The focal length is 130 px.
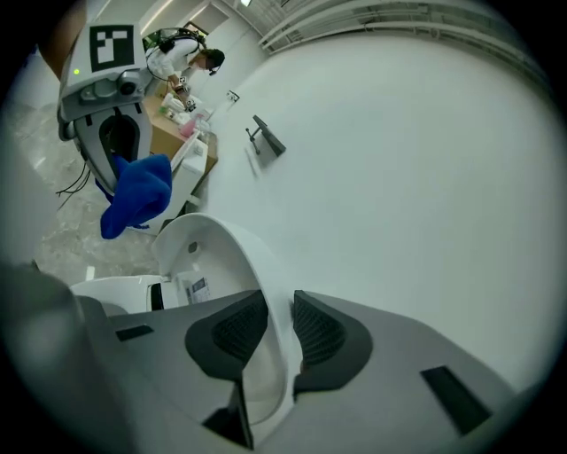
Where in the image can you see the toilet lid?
(232,258)

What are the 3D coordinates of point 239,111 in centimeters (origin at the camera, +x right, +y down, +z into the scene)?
(-44.7, -119.4, 113.5)

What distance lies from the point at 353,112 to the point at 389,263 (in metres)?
0.503

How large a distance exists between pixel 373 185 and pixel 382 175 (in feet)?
0.125

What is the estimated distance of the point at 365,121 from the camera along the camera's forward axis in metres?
0.332

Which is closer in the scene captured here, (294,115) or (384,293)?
(384,293)

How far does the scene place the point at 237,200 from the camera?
1.927 ft

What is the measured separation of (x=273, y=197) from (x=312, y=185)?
0.472 ft

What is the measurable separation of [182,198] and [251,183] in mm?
452

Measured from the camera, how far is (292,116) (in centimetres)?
55.2

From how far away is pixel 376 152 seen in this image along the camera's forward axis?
0.295 m

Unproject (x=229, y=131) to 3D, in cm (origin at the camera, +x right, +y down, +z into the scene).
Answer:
(-47.2, -84.0, 103.0)

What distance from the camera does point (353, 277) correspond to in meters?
0.258

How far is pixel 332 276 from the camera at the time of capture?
0.283 m

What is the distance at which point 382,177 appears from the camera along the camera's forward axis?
0.899 ft

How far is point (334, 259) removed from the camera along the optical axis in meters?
0.292

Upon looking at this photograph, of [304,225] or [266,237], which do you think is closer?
[304,225]

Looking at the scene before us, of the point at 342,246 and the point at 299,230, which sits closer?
the point at 342,246
